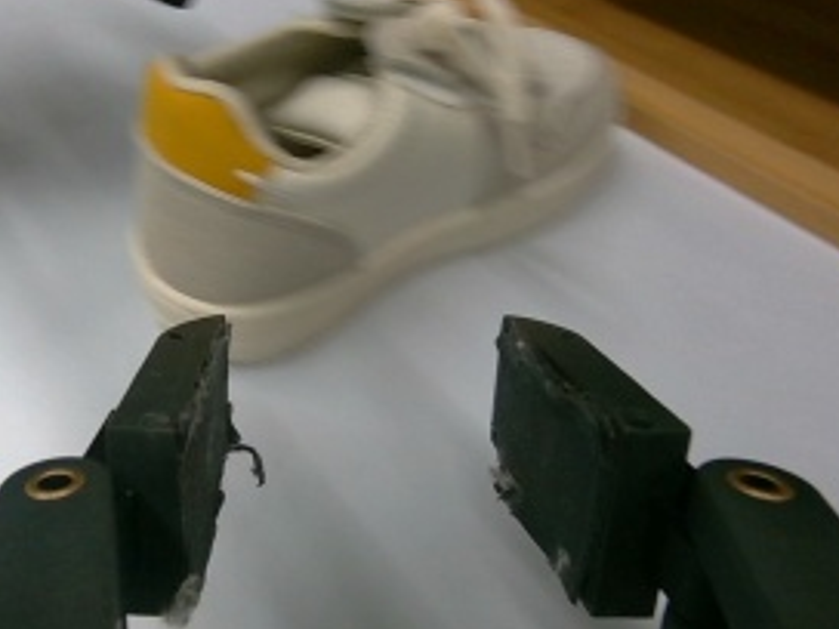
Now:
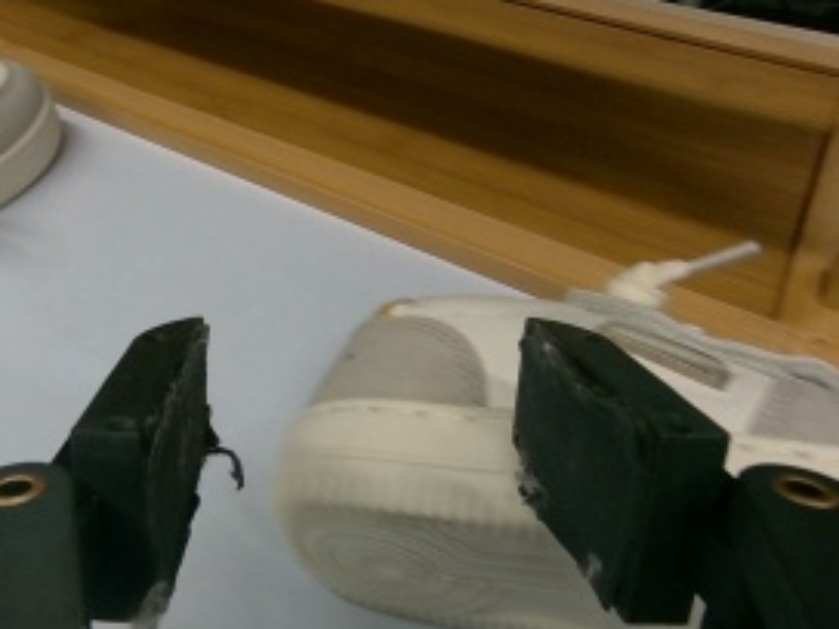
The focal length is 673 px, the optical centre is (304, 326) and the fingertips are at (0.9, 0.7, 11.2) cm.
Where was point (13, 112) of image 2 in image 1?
[593, 115]
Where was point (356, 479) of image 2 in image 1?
out of view
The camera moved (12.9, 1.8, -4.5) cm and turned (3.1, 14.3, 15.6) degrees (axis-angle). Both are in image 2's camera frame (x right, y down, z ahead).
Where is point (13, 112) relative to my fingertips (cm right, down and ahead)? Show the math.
Match in image 1: (593, 115)
Lens distortion: small
Without the rotation = (593, 115) rotated by (-3.1, -14.3, -15.6) degrees = (353, 123)
Parallax in x = 353 − 13 = 340 px
Pixels from centre = 353 − 304 = 49 px
Depth = (focal length × move right − pixels from centre × move ahead) ÷ parallax = (673 × 12.9 − 49 × (-4.5)) ÷ 340 = (8681.7 − (-220.5)) ÷ 340 = 8902.2 ÷ 340 = 26.2 cm
Right of the camera = (x − centre x) × depth ÷ focal length = (13 − 304) × 26.2 ÷ 673 = -11.3 cm
Down from the camera = (y − centre y) × depth ÷ focal length = (112 − 326) × 26.2 ÷ 673 = -8.3 cm
Offset = (right, down, depth) − fingertips = (-11.3, -8.3, 26.2) − (0.9, 0.7, 11.2) = (-12.2, -9.0, 15.0) cm
If I closed now, would that point be between the fingertips? no
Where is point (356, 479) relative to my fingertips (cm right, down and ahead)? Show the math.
Match in image 1: out of view, so can't triangulate
Depth ≈ 12.3 cm
Right of the camera = (x − centre x) × depth ÷ focal length = (356 − 304) × 12.3 ÷ 673 = 1.0 cm
Down from the camera = (y − centre y) × depth ÷ focal length = (479 − 326) × 12.3 ÷ 673 = 2.8 cm
Offset = (right, down, depth) − fingertips = (1.0, 2.8, 12.3) − (0.9, 0.7, 11.2) = (0.1, 2.1, 1.1) cm
If I closed now, would that point be between the fingertips? no
